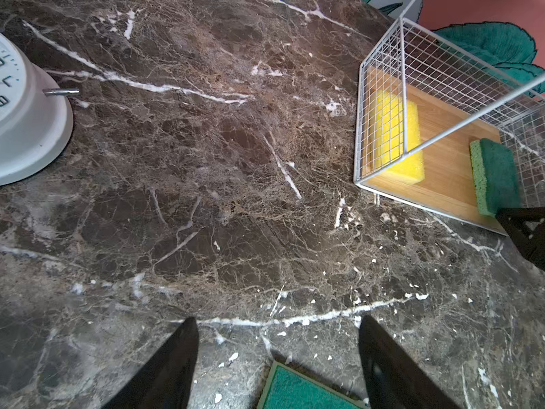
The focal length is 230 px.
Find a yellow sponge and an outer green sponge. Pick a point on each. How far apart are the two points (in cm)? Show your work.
Yellow sponge: at (386, 115), depth ≈ 30.9 cm
Outer green sponge: at (493, 164), depth ≈ 36.0 cm
Difference across the image ≈ 20.0 cm
Depth difference = 36.0 - 30.9 = 5.1 cm
Straight-line distance = √(difference across the image² + depth difference²) = √(20.0² + 5.1²) = 20.6 cm
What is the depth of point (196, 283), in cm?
21.7
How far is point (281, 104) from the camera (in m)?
0.302
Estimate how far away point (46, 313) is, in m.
0.179
